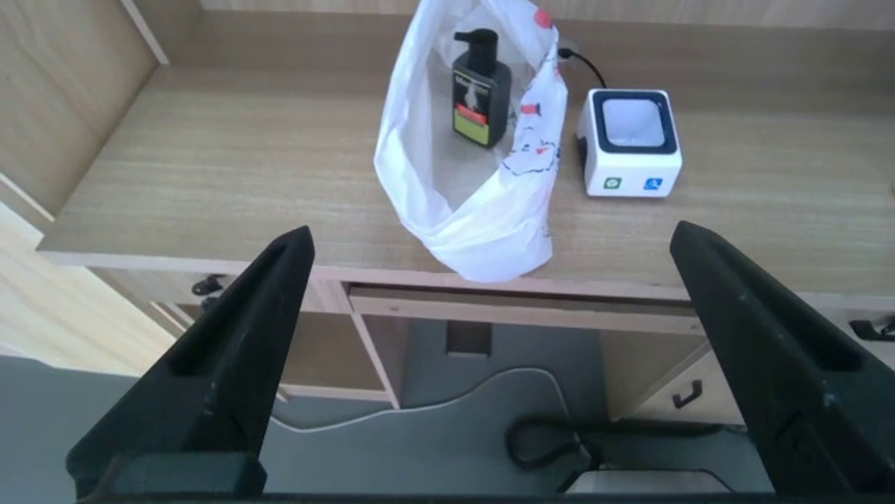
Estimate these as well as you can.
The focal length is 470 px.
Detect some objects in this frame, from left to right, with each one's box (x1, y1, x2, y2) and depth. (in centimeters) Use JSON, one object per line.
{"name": "white plastic bag", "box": [375, 0, 568, 281], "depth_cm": 39.6}
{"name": "white square device", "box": [576, 90, 682, 197], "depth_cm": 49.7}

